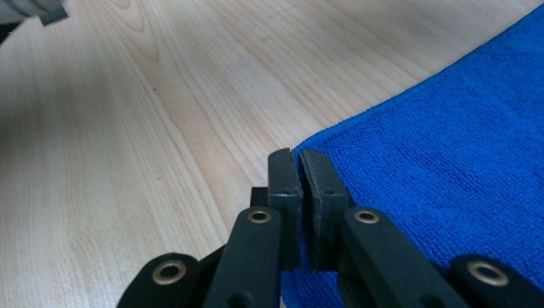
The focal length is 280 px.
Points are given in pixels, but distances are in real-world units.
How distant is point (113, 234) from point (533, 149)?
0.659ft

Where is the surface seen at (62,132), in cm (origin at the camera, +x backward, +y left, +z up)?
(-16.5, 12.4, 1.2)

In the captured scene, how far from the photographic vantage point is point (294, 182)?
0.083 meters

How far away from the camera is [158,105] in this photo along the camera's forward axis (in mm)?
169

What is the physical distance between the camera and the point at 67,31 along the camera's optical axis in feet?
0.721

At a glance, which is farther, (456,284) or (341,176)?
(341,176)

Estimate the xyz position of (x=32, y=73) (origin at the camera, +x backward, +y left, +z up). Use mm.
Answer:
(-196, 169, 56)

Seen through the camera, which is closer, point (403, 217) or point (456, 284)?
point (456, 284)

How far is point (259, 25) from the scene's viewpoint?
0.660 feet

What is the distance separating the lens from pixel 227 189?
13.6 cm

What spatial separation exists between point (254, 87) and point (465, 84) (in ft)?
0.393

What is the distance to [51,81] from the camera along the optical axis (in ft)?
0.622

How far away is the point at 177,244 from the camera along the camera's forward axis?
0.407 feet

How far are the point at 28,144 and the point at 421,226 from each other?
20.8 centimetres

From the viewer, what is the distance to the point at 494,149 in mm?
133

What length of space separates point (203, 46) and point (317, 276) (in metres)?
0.166

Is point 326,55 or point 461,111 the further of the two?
point 326,55

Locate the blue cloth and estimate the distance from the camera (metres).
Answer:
[449,128], 0.141 metres
